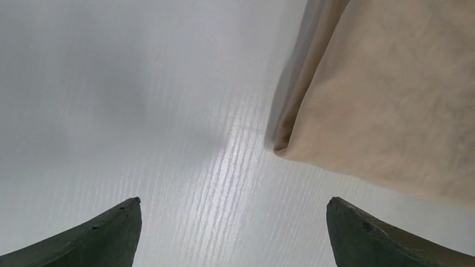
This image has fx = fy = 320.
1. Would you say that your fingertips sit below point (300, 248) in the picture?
No.
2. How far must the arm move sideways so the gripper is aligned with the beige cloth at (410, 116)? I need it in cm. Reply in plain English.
The left-right offset of the beige cloth at (410, 116) with respect to the end effector is 12.7 cm right.
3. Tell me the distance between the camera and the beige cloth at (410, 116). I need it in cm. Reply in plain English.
From the viewpoint of this photo, the beige cloth at (410, 116) is 22.7 cm away.
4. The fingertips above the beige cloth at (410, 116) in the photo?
No.
